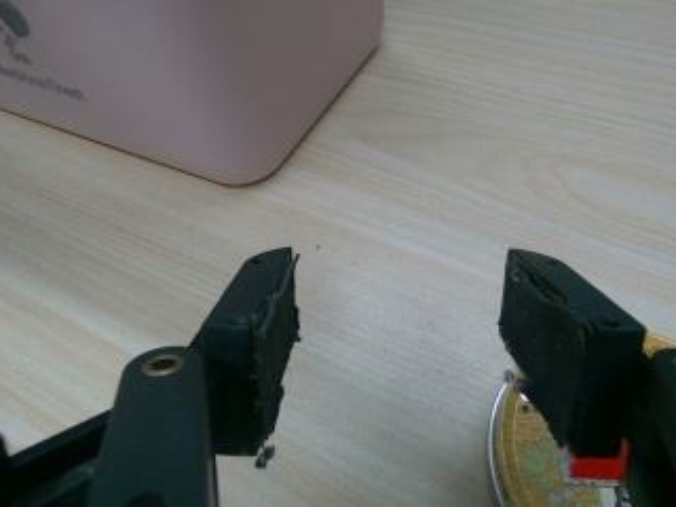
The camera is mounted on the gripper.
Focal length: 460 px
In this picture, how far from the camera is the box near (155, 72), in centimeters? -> 16.2 centimeters
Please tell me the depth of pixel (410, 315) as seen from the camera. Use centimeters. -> 16.0 centimeters
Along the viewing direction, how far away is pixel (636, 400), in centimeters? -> 6.8 centimeters
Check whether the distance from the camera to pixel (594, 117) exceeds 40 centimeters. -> no
